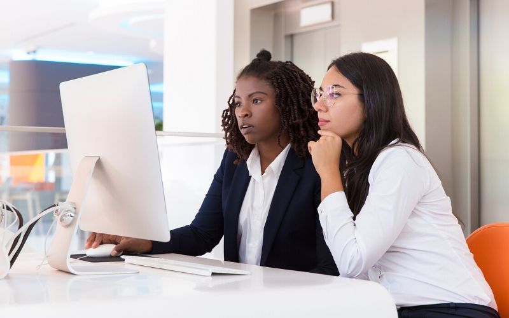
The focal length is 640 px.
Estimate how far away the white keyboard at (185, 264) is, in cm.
137.4
